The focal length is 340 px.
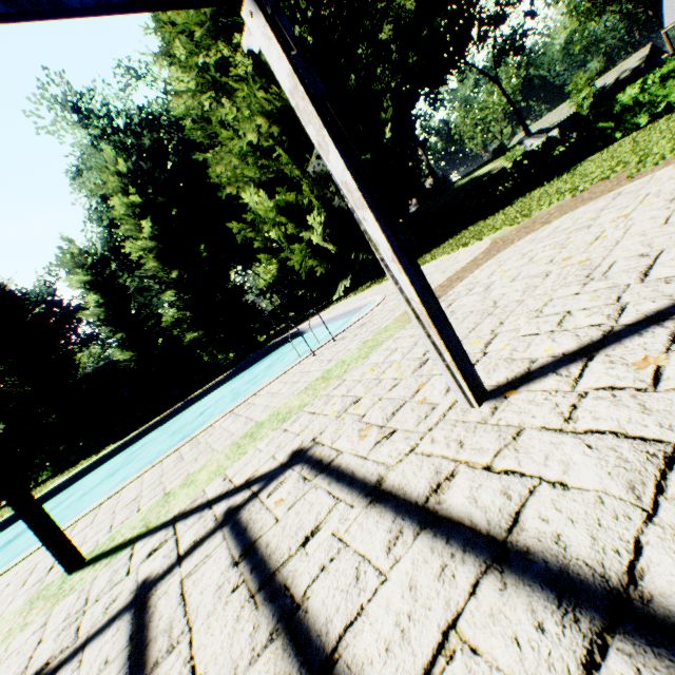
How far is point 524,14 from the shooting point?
40.4m

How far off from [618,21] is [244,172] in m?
113

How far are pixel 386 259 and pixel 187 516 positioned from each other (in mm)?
3334

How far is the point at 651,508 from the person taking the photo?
4.14 feet

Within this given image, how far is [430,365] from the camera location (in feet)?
12.0

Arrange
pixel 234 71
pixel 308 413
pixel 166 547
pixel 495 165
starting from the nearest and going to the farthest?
pixel 166 547 → pixel 308 413 → pixel 234 71 → pixel 495 165

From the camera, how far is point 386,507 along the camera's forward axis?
6.70 ft

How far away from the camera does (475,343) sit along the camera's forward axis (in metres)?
3.53

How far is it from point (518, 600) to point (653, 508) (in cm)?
61

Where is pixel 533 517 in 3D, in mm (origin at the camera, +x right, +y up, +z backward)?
(859, -790, -1482)

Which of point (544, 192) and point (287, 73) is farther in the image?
point (544, 192)

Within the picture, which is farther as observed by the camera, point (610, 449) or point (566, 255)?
point (566, 255)

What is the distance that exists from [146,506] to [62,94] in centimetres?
3574

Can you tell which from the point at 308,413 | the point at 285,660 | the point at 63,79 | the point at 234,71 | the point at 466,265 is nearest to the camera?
the point at 285,660

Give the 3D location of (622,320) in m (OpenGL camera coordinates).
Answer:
(2.09, 0.13, -2.47)

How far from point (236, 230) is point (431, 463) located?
67.9 feet

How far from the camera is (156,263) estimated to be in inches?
916

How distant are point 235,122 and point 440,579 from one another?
72.1 ft

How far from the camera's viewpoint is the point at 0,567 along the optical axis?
1255 centimetres

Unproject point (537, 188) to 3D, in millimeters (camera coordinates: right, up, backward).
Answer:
(9035, 6747, -15258)

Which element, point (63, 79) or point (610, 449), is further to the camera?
point (63, 79)

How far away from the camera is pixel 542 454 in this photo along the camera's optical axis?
1767 millimetres

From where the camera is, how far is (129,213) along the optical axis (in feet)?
75.7
